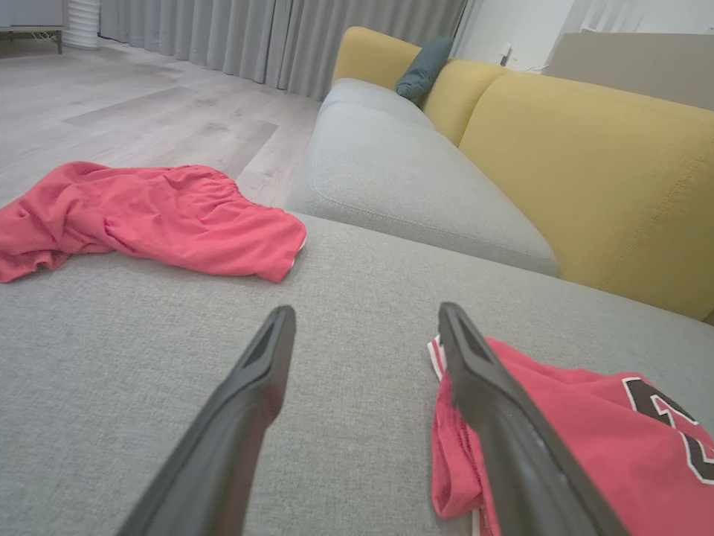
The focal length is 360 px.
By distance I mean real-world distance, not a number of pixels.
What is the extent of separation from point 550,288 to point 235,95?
284.2 centimetres

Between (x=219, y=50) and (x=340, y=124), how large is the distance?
298.7cm

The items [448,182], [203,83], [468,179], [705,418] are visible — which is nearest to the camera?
[705,418]

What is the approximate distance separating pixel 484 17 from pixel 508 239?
8.797 ft

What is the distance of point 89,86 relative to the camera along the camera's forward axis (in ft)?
6.335

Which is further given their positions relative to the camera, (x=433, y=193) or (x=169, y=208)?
(x=433, y=193)

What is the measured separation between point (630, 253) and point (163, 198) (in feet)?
2.522

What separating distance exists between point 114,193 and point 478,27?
10.310ft

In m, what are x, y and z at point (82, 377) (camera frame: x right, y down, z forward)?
(-0.161, 0.064, 0.208)

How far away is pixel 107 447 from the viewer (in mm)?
182

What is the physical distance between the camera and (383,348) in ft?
0.944

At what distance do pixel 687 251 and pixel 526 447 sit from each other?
82.3 centimetres

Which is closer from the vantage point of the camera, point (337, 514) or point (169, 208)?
point (337, 514)

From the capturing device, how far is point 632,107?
2.457 feet

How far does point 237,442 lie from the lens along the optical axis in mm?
62

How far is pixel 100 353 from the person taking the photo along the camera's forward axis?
225 millimetres

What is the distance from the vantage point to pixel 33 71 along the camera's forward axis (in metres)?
1.900

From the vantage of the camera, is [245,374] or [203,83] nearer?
[245,374]

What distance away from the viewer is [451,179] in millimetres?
859

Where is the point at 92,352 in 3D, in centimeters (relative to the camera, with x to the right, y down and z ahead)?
(-16.5, 5.3, 22.3)

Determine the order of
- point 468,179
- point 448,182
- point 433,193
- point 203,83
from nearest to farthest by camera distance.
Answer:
1. point 433,193
2. point 448,182
3. point 468,179
4. point 203,83

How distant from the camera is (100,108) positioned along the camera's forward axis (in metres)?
1.707

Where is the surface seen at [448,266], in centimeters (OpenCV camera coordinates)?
(11.4, -0.1, 45.2)
